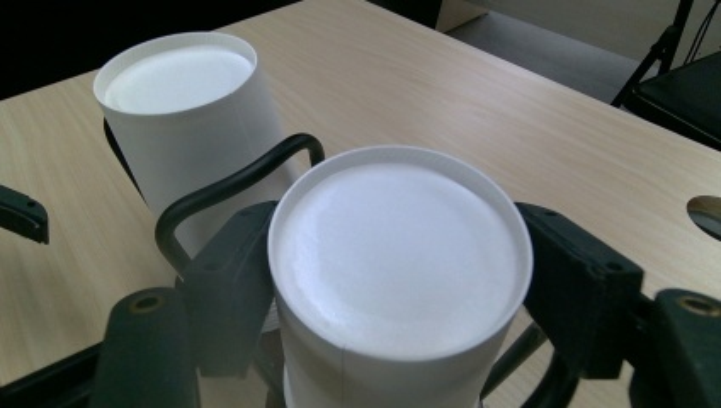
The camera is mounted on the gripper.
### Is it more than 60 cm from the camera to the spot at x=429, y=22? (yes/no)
yes

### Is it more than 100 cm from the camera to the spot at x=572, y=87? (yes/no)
yes

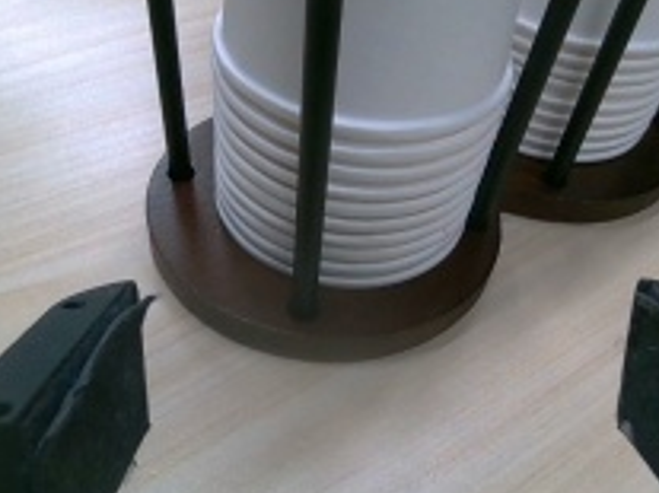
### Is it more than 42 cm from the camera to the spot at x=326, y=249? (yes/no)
no

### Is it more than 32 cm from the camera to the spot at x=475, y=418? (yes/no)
no

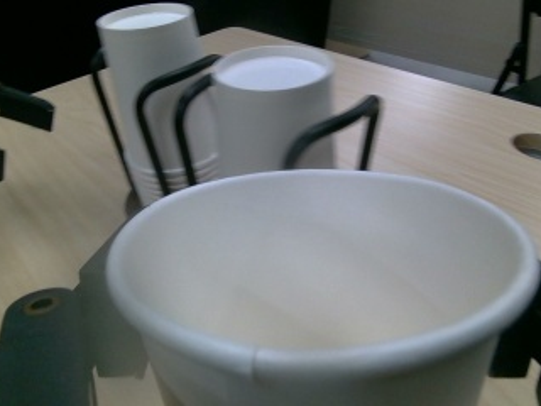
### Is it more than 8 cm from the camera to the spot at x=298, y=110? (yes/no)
yes

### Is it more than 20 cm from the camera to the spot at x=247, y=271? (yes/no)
no

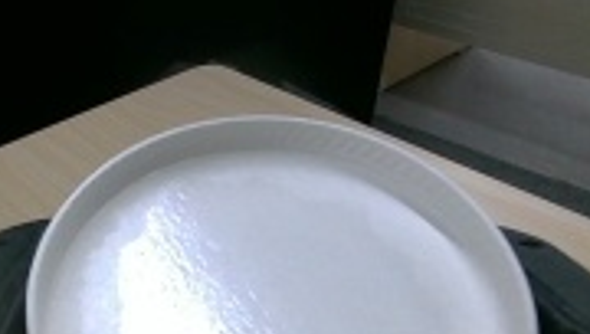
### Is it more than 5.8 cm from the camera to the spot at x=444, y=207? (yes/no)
yes

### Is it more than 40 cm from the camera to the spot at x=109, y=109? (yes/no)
yes

